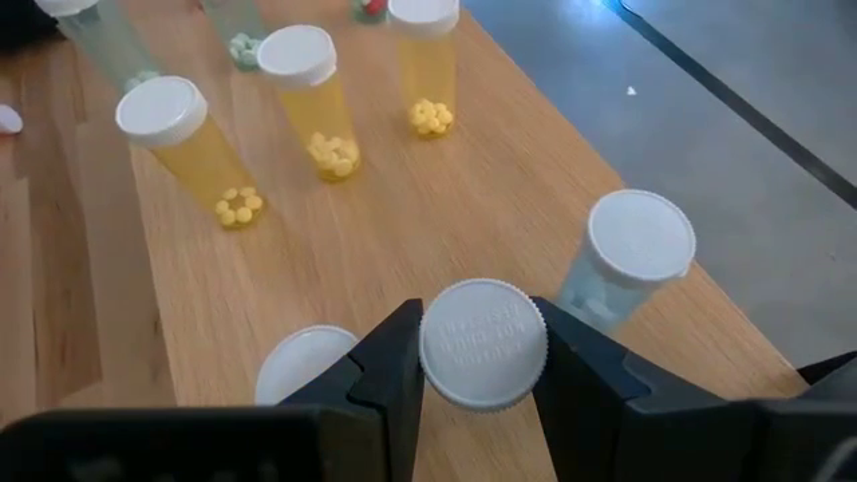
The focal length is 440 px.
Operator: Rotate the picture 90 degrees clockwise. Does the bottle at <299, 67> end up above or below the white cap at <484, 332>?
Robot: above
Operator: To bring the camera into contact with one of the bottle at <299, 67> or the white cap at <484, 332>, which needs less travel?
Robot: the white cap
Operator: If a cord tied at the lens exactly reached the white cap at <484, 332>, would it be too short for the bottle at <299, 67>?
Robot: yes
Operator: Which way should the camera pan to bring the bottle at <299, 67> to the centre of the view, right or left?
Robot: left
